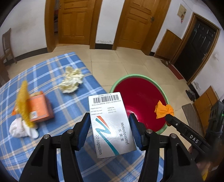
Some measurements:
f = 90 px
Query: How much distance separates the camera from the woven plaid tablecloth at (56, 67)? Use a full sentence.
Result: The woven plaid tablecloth at (56, 67) lies at roughly 257 millimeters from the camera.
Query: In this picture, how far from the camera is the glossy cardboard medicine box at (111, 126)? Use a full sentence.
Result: Measured from the camera, the glossy cardboard medicine box at (111, 126) is 102 millimeters away.
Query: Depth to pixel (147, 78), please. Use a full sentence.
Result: Pixel (147, 78) has a depth from the camera of 338 millimeters.
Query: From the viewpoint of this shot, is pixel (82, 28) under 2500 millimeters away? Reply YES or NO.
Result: YES
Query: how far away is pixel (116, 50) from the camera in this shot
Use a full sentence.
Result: Relative to the camera, pixel (116, 50) sits at a depth of 1672 millimeters.
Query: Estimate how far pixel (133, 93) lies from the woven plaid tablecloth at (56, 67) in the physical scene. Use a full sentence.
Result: The woven plaid tablecloth at (56, 67) and pixel (133, 93) sit about 358 millimeters from each other.
